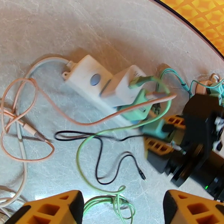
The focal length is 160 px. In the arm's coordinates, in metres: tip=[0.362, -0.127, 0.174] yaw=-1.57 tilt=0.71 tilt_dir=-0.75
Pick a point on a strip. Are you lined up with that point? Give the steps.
Strip: pixel (86, 73)
Spot straight below the gripper: (68, 150)
Offset right in the image ~ 0.015 m
Offset up in the image ~ 0.110 m
Image right, in the arm's axes = (cos(yaw), sin(yaw)) = (cos(-1.57), sin(-1.57)) = (0.001, -1.000)
Image up, in the arm's axes = (-sin(yaw), cos(yaw)) = (1.000, 0.001)
Move = offset right * image right + offset up * image up = 0.015 * (0.001, -1.000) + 0.110 * (1.000, 0.001) = (0.110, -0.015) m
New position = tip + move = (0.362, -0.127) + (0.110, -0.015) = (0.472, -0.142) m
Distance to move = sqrt(0.110**2 + (-0.015)**2) = 0.111 m
Lined up (within 0.02 m)? 0.111 >= 0.02, so no
